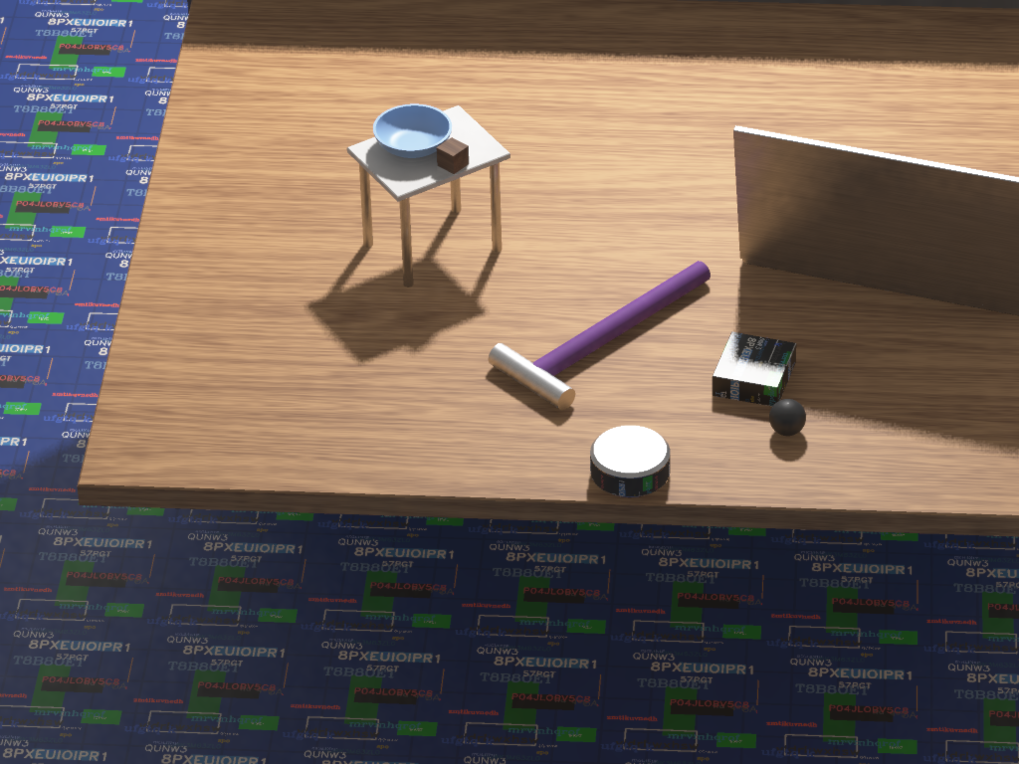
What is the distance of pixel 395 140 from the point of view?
4.816 m

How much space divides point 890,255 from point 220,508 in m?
0.800

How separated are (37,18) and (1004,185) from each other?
2158 millimetres

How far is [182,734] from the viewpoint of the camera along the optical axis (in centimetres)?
517.9

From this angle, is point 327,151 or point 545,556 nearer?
point 327,151

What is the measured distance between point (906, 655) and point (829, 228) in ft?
2.354

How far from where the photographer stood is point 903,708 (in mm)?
5186

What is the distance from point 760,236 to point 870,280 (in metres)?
0.132

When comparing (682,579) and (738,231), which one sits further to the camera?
(682,579)

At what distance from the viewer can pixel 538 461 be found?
4599mm

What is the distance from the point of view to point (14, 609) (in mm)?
5360

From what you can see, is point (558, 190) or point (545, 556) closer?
point (558, 190)

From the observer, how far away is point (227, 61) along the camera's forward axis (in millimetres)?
5188

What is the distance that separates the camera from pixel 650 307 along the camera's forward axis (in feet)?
15.643

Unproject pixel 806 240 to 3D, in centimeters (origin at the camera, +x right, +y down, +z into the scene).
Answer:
(33.1, -15.8, 479.2)

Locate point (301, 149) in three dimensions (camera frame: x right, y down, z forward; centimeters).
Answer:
(-24.4, -27.3, 504.5)

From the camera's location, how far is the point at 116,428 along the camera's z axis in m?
4.657
